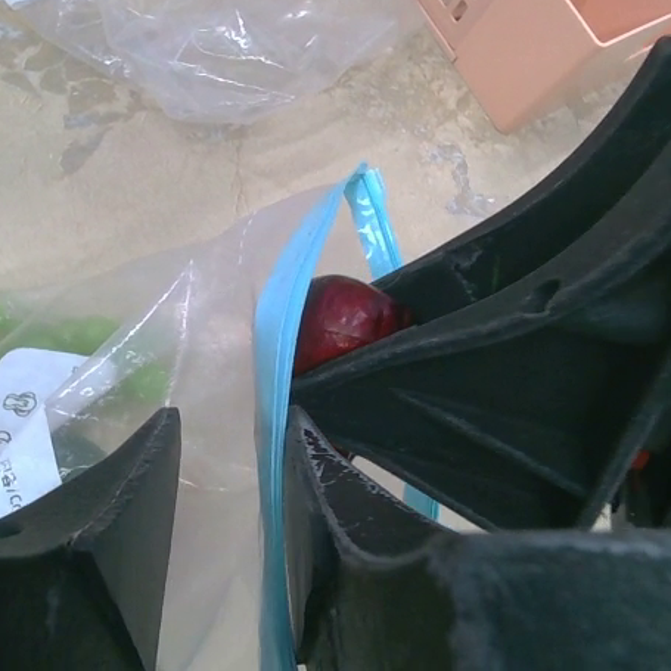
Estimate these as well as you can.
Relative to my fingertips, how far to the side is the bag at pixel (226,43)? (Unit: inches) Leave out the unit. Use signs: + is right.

-0.3

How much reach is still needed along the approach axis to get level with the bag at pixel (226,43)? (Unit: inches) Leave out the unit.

8.1

